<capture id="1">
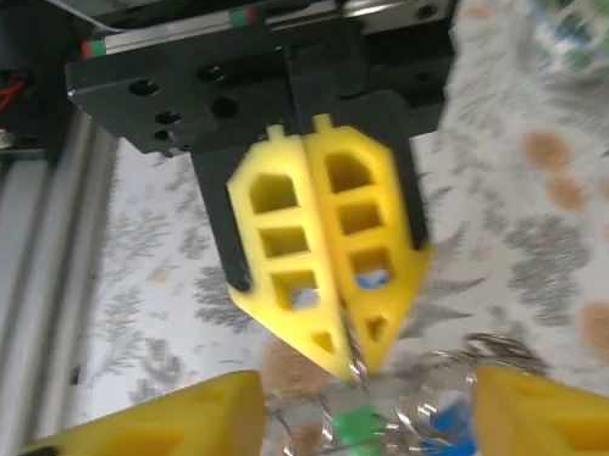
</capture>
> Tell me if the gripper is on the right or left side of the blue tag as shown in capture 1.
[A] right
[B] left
[B] left
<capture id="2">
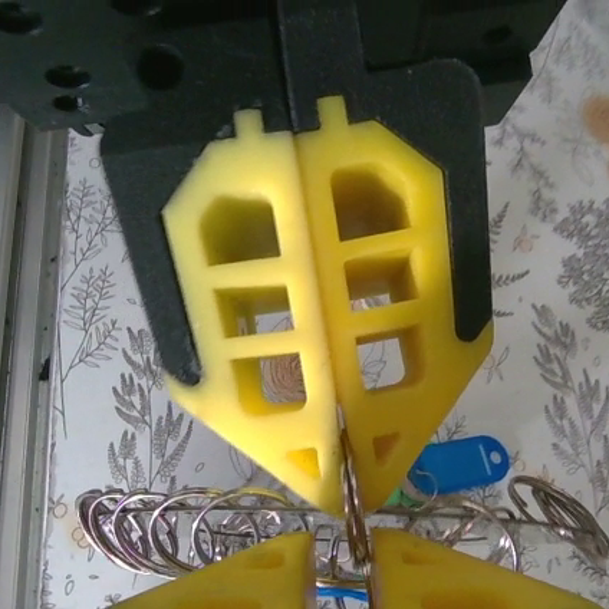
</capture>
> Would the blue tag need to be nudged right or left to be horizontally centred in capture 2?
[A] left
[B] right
[A] left
